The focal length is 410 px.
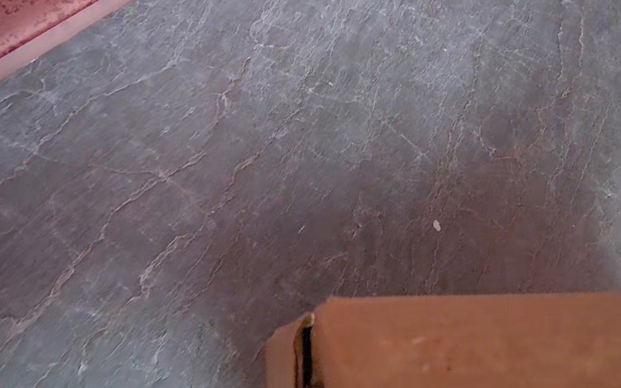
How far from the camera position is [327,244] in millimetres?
278

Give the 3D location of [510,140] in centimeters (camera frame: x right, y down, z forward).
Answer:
(16.4, -4.1, 32.6)

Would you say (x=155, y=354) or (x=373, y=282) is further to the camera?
(x=373, y=282)

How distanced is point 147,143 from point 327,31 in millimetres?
165

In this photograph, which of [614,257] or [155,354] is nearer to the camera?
[155,354]

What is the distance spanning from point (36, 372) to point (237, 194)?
0.467ft

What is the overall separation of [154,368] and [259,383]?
2.38 inches

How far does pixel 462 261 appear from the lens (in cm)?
28.8

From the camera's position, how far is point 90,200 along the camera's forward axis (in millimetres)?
266

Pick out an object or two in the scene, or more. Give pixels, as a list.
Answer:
- paper box [569,359]

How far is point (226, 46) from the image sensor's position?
316 millimetres

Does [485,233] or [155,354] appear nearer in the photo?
[155,354]

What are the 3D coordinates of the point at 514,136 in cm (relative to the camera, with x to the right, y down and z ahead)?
(16.8, -4.5, 32.8)

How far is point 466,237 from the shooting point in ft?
0.96

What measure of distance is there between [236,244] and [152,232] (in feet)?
0.17

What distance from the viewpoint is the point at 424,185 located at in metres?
0.30

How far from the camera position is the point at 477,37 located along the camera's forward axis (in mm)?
356

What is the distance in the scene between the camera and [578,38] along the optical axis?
14.73 inches
